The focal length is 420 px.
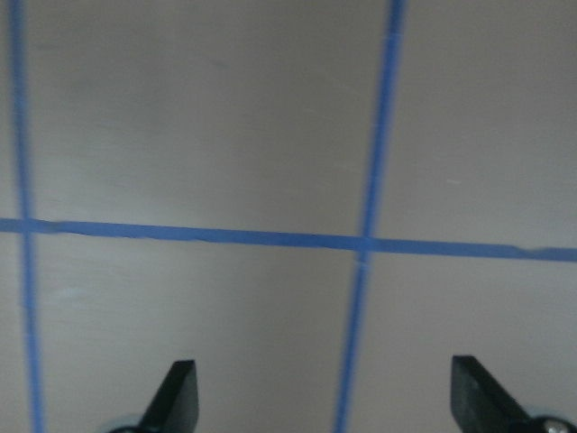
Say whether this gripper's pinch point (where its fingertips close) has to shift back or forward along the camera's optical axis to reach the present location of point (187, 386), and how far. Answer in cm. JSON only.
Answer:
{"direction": "back", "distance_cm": 2.9}

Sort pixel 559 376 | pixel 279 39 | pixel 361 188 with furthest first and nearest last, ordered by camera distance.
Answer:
pixel 559 376
pixel 361 188
pixel 279 39

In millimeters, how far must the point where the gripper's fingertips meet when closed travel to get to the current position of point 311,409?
188

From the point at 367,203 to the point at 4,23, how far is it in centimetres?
26.4

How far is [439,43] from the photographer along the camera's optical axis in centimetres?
26.3

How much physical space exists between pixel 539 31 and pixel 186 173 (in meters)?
0.244

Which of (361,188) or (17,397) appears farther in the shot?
(17,397)

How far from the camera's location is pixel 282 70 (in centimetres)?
26.9

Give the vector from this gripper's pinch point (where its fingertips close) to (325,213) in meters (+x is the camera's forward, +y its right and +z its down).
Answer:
(0.129, 0.013, -0.060)

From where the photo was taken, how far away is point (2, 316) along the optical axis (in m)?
0.312

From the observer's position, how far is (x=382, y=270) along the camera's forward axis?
0.298 meters

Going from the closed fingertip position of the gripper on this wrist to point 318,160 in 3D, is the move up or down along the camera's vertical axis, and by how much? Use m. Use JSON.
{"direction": "up", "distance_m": 0.095}

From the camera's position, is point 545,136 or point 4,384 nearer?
point 545,136

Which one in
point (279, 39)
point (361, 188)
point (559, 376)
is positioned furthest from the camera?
point (559, 376)

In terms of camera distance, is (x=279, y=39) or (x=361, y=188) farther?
(x=361, y=188)

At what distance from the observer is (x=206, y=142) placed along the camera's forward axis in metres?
0.280

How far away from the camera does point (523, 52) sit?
263 mm

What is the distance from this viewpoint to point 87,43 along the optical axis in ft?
0.879

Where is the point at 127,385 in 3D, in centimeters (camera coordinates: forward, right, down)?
(32.3, -12.6, 13.1)

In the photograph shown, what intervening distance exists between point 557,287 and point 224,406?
0.262 m

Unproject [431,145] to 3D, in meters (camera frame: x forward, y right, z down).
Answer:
(0.277, 0.093, -0.047)

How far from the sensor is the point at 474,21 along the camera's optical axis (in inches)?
10.21

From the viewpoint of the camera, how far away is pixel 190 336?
1.026ft

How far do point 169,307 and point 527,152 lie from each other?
0.270 m

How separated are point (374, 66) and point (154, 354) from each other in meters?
0.259

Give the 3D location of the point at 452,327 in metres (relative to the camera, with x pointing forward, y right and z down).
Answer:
(0.307, 0.118, 0.081)

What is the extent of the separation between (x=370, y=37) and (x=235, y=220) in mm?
148
